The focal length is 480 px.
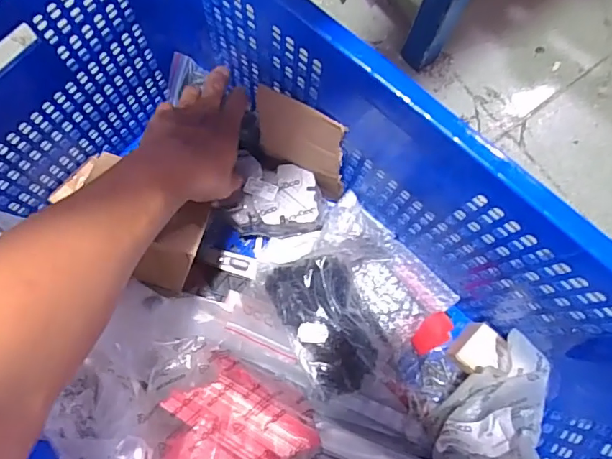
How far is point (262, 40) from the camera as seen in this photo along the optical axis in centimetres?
43.7

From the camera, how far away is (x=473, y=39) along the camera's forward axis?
2.399ft

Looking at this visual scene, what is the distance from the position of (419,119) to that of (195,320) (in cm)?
31.0

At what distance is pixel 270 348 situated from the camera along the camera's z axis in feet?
1.65

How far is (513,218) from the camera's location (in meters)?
0.37

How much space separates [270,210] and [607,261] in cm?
33.3

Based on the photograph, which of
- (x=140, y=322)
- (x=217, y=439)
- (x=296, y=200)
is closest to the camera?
(x=217, y=439)

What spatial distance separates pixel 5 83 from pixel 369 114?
32.3cm

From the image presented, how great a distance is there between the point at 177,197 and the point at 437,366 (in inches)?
15.06

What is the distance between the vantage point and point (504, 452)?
484mm

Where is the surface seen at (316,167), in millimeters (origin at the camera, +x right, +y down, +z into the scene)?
(11, -70, 540)

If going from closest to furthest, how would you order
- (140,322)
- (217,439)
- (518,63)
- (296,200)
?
1. (217,439)
2. (140,322)
3. (296,200)
4. (518,63)

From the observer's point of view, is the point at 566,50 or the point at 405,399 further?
the point at 566,50

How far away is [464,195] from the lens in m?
0.39

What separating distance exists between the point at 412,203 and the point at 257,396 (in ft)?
0.76

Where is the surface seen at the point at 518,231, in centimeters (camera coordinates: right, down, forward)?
(16.1, 0.2, 37.9)

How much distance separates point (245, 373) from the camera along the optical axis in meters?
0.42

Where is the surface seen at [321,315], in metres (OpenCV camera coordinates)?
(0.015, 0.089, 0.503)

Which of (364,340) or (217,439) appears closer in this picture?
(217,439)

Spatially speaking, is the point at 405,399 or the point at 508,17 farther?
the point at 508,17

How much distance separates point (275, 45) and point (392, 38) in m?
0.34

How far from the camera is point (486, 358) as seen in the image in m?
0.56

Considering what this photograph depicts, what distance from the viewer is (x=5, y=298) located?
0.24 m
